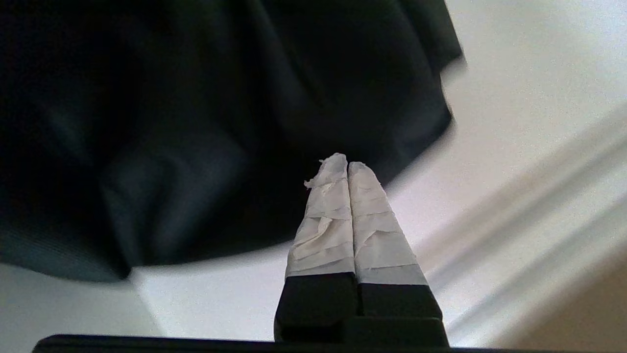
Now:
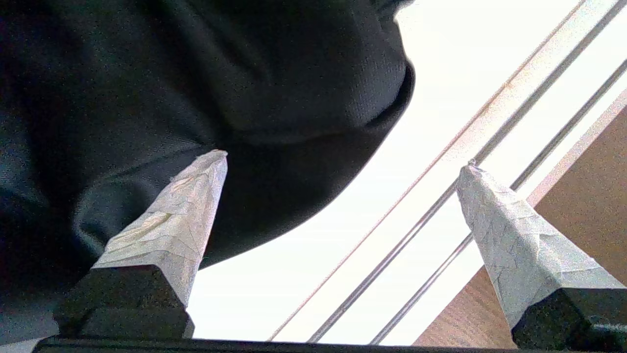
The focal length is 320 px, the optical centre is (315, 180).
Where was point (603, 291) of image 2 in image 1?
on the gripper
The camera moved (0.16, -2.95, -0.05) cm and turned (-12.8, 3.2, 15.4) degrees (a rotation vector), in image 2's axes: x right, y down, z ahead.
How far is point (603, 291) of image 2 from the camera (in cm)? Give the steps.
Same point in image 1: it moves with the camera, so can't triangulate
Depth by eye ~ 6.4 cm
